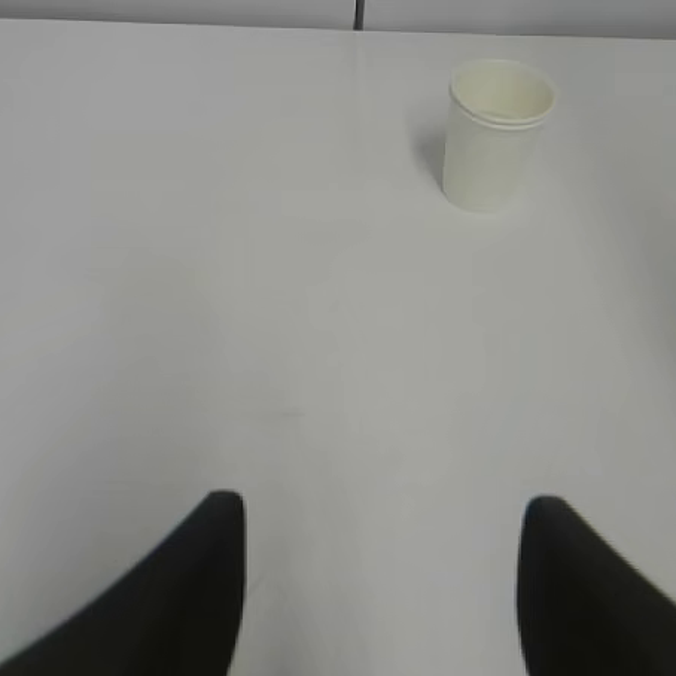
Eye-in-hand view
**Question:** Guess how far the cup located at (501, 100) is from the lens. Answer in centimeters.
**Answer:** 51.9 cm.

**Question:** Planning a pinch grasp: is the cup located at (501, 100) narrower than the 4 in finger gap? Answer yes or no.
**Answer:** Yes.

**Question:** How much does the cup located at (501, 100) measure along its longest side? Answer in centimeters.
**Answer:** 10.4 cm.

